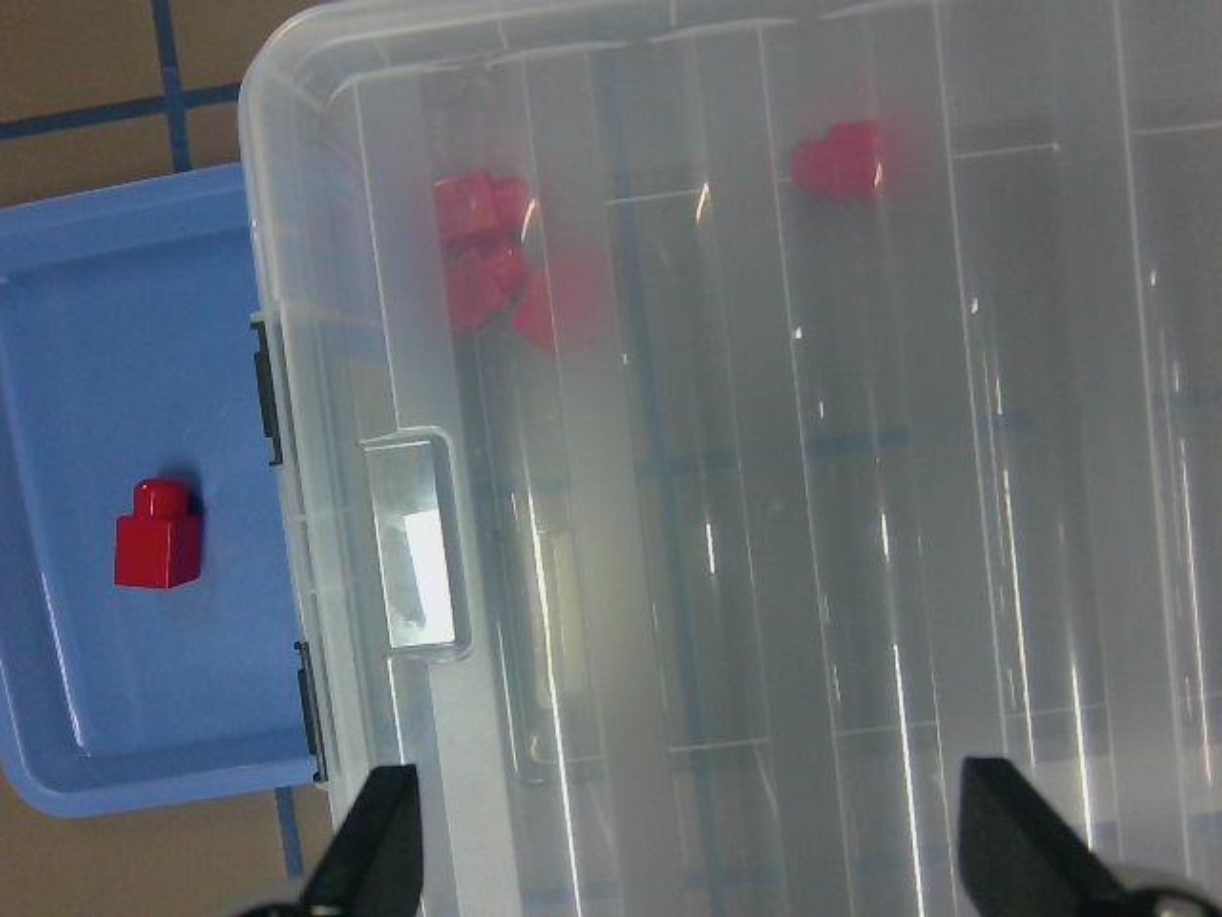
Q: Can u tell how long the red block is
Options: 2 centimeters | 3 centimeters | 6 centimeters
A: 6 centimeters
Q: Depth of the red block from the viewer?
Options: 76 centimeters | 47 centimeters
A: 47 centimeters
